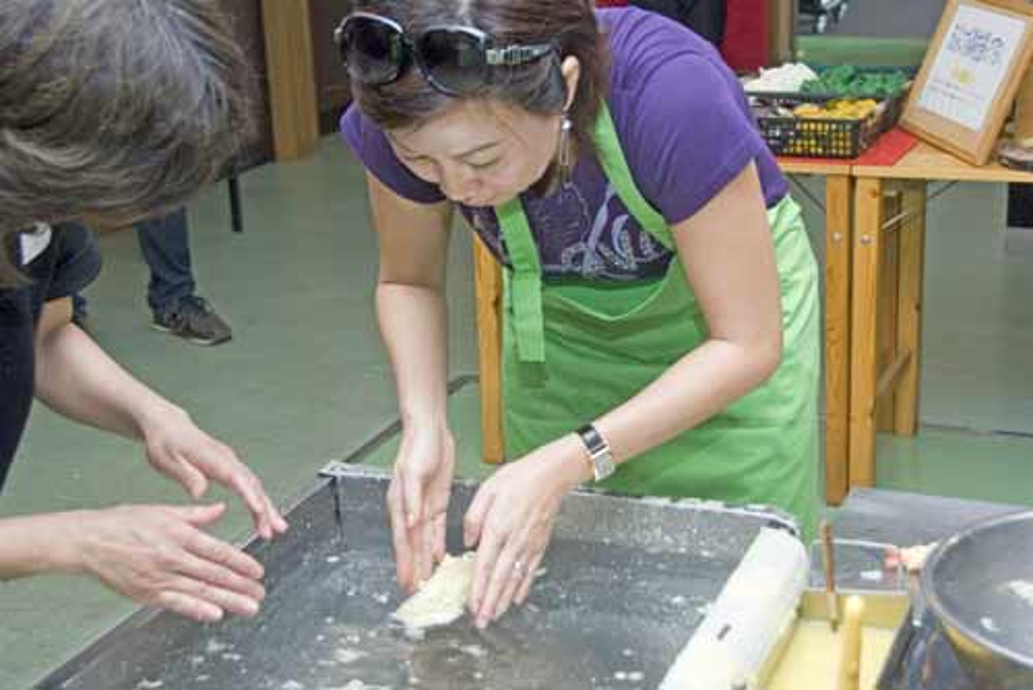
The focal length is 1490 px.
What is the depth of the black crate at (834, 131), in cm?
310.0
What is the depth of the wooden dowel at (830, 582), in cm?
140.6
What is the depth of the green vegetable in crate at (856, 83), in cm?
352.0
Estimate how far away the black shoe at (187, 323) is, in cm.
440.2
